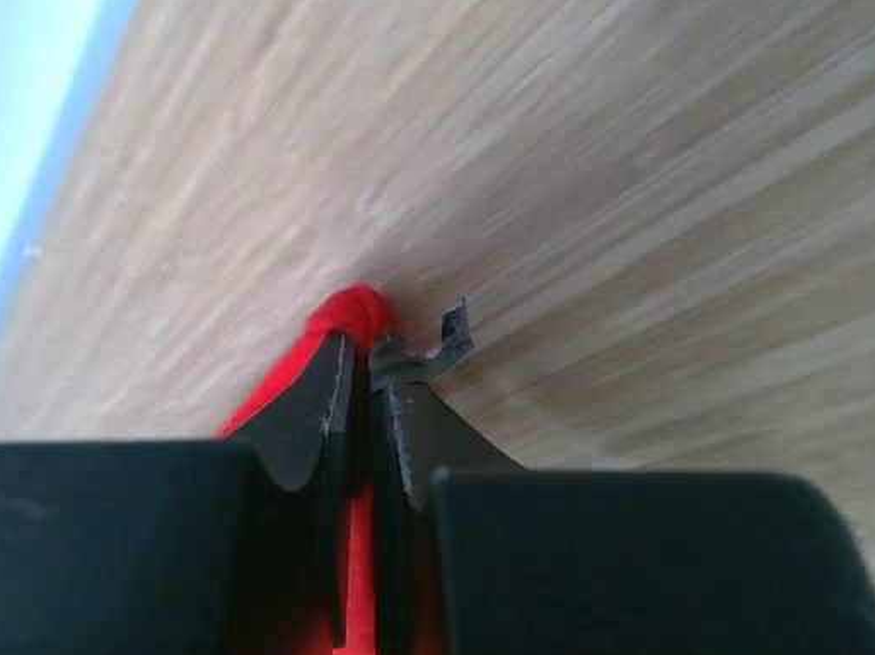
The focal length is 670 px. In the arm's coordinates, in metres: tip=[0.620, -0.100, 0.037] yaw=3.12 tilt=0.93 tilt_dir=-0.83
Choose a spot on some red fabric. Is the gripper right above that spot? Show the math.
Red fabric: at (357, 309)
Spot straight below the gripper: (370, 343)
Gap right in the picture ≈ -0.006 m
Gap up in the picture ≈ 0.006 m
Picture right, in the arm's axes = (cos(yaw), sin(yaw)) = (cos(3.12), sin(3.12)) = (-1.000, 0.022)
Picture up, in the arm's axes = (-sin(yaw), cos(yaw)) = (-0.022, -1.000)
Move = gap right × picture right + gap up × picture up = -0.006 × (-1.000, 0.022) + 0.006 × (-0.022, -1.000) = (0.006, -0.006) m
Goal = tip + move = (0.620, -0.100) + (0.006, -0.006) = (0.626, -0.106) m
Length of the move = √(0.006² + (-0.006)²) = 0.008 m
Lined up (within 0.02 m)? 0.008 < 0.02, so yes
